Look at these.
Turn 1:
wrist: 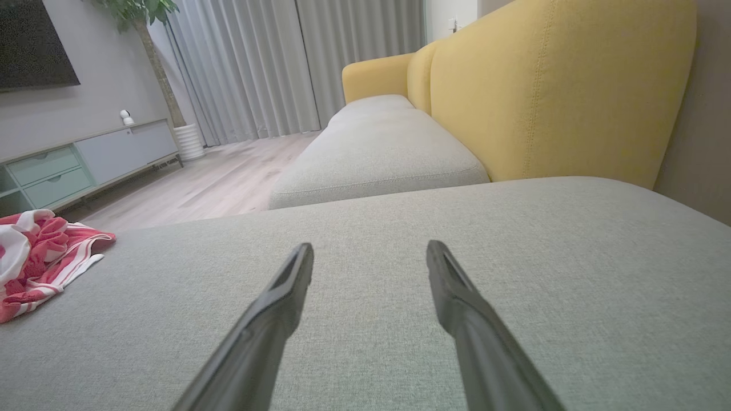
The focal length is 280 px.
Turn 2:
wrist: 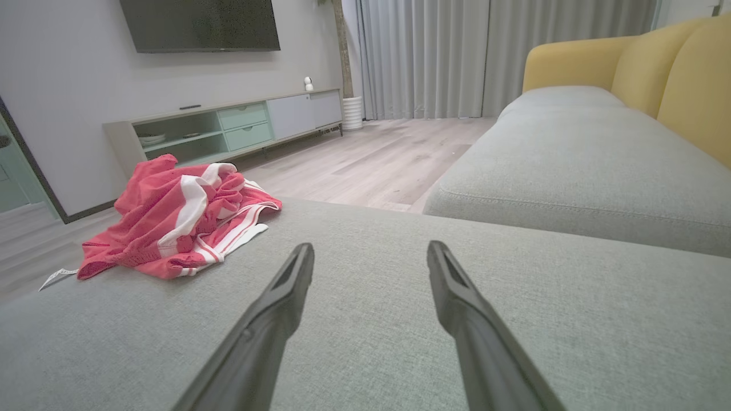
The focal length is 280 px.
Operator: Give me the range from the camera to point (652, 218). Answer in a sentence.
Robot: I'd say 41 cm.
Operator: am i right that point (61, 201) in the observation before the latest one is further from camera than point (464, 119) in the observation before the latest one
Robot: Yes.
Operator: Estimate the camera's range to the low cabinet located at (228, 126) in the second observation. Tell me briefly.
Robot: Roughly 207 cm.
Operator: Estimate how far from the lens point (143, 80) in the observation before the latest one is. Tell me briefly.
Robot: Estimated at 288 cm.
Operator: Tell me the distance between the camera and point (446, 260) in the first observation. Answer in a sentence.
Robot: The depth is 10 cm.
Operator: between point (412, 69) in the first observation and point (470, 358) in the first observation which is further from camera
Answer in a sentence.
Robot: Point (412, 69) in the first observation is more distant.
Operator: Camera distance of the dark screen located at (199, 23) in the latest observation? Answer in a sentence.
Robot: It's 201 cm away.
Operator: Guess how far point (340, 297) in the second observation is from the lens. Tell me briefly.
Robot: Roughly 25 cm.
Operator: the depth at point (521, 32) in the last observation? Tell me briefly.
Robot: Somewhere near 287 cm.
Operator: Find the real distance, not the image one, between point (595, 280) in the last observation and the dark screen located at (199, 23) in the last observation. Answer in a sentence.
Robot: My estimate is 275 cm.
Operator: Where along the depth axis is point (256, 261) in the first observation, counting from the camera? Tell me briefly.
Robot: Looks like 33 cm.
